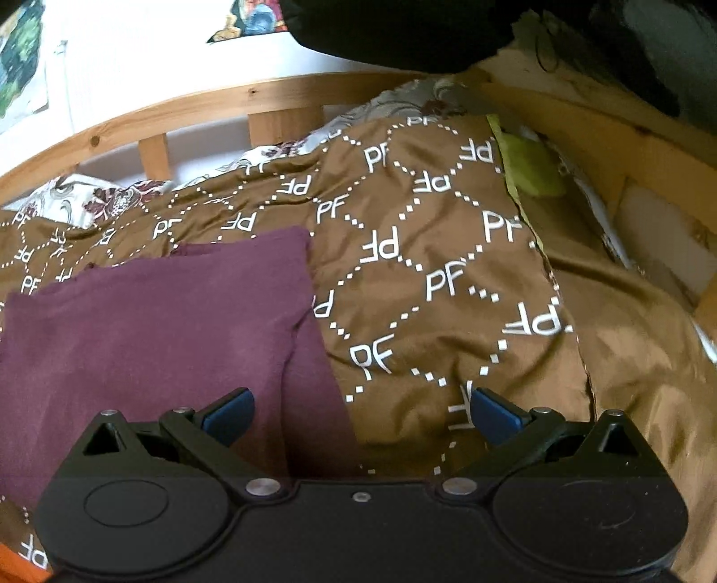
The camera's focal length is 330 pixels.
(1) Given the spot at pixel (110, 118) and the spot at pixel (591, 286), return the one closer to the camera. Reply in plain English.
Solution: The spot at pixel (591, 286) is nearer the lens.
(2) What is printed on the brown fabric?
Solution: It has white letters reading "PF" repeated all over, with lines of small white squares between them.
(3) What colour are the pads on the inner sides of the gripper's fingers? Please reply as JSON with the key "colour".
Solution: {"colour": "blue"}
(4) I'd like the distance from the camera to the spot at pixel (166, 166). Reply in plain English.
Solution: 44.5 cm, roughly.
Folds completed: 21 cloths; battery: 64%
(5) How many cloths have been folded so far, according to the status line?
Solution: 21 cloths have been folded so far.
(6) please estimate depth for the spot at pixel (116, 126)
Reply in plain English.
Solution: Maybe 37.1 cm.
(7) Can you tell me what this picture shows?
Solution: A black two-fingered gripper with blue pads points at a bed-like surface with a wooden rail, covered in a brown patterned cloth with a folded purple cloth lying on top.
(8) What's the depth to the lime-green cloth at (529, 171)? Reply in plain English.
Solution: Around 28.3 cm.
